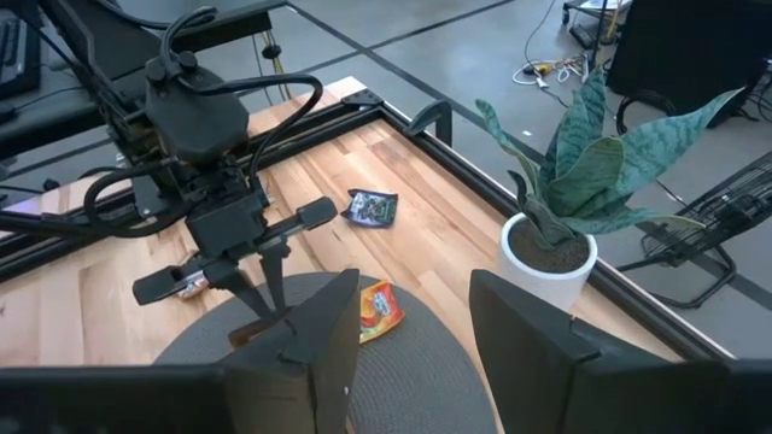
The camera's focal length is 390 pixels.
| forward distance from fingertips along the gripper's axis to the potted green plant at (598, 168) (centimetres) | 19.3 |
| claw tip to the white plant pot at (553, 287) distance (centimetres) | 32.1 |
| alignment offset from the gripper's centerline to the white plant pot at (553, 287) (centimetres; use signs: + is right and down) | 15.7, 14.2 |
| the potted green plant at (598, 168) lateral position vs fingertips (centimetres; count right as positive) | 15.2 |
